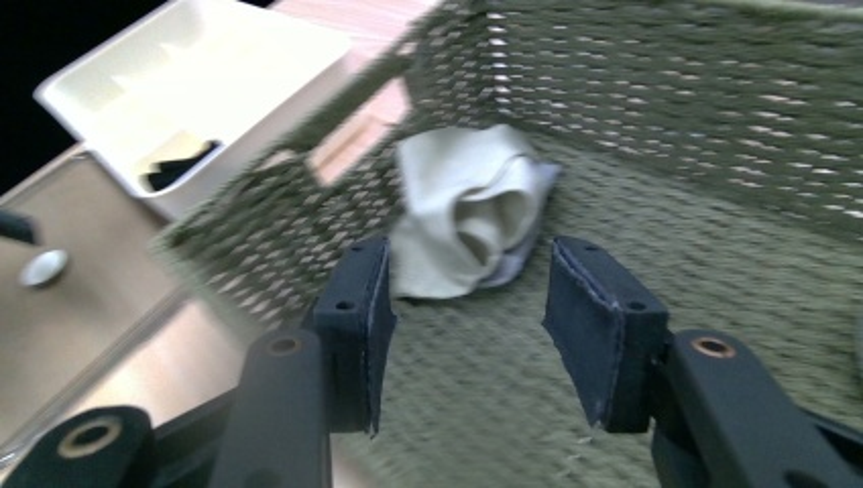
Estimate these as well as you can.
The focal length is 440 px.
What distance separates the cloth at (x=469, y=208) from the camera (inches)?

10 in

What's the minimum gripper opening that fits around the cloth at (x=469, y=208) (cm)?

8 cm

